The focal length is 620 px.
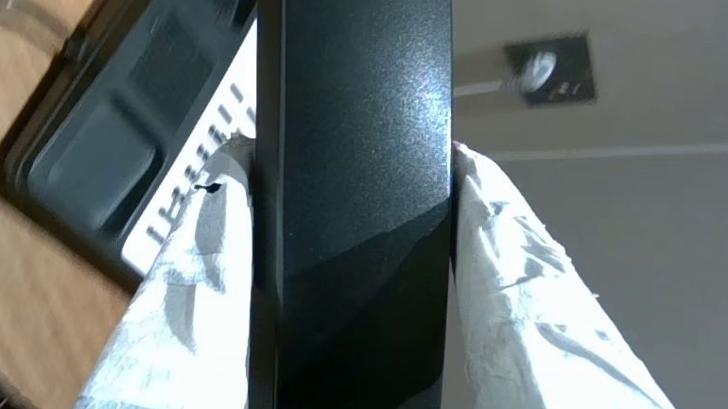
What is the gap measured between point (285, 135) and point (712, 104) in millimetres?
854

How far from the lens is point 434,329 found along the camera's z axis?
125 mm

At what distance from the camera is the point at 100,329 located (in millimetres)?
339

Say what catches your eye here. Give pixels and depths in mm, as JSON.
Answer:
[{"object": "handset", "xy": [347, 33], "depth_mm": 118}]

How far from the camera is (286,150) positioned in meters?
0.115

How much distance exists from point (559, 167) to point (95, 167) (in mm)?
859

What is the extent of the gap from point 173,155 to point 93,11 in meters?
0.088

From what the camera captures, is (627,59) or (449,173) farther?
(627,59)

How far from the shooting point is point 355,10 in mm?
118

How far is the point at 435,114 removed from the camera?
122 millimetres

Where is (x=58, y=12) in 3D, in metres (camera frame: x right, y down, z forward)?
(-0.157, -0.099, 0.299)

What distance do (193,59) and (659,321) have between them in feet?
2.470

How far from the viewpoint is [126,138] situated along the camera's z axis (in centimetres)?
30.7

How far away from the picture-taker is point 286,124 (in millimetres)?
115

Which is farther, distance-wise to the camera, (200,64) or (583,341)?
(200,64)

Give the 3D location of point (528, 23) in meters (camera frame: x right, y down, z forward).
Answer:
(0.170, -0.190, 0.664)

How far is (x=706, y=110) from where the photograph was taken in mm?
842

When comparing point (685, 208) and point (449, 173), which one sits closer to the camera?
point (449, 173)
